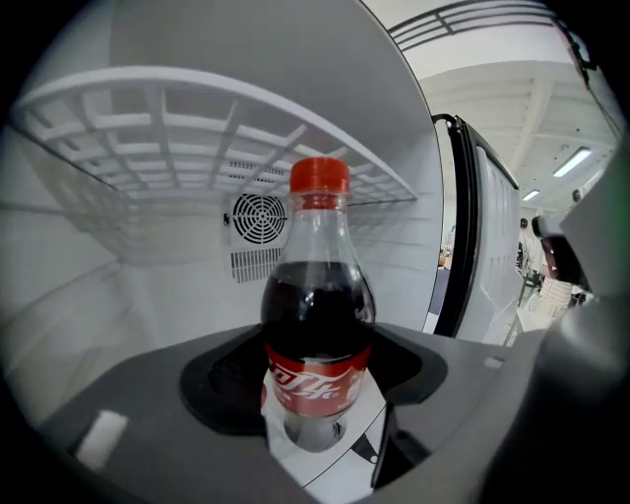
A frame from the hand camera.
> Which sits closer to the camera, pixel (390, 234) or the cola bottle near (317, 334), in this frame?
cola bottle near (317, 334)
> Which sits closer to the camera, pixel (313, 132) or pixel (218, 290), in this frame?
pixel (313, 132)
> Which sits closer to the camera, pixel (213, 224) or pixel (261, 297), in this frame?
pixel (213, 224)
